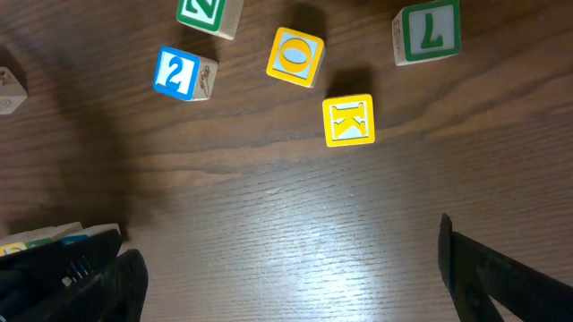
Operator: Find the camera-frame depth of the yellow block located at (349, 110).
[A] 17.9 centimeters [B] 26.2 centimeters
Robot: [A] 17.9 centimeters
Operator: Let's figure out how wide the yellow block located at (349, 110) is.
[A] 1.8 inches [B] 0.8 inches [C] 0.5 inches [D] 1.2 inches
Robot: [D] 1.2 inches
